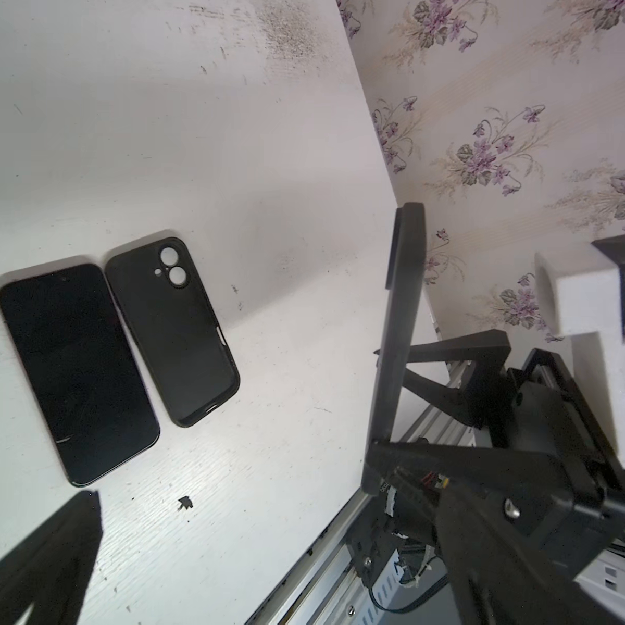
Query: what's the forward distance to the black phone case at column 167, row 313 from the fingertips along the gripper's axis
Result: Approximately 21.7 cm.
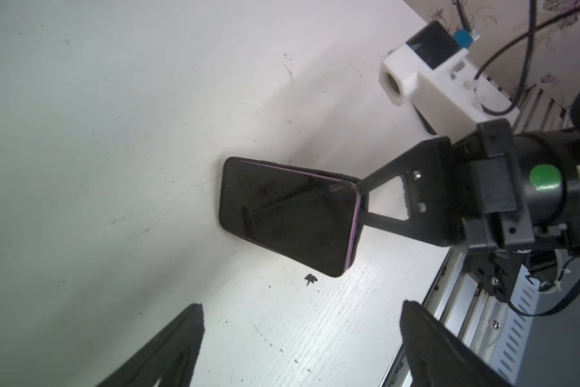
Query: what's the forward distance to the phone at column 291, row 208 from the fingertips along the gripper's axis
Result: Approximately 9.8 cm.
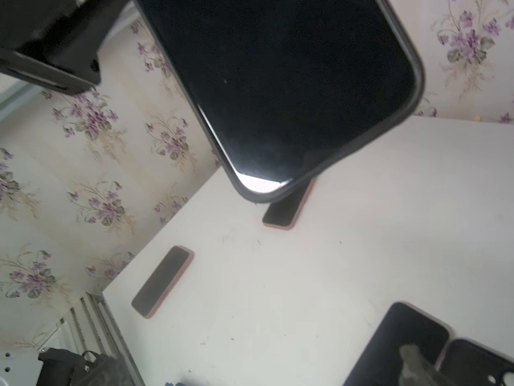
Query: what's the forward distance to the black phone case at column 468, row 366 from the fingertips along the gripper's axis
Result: Approximately 13.9 cm.
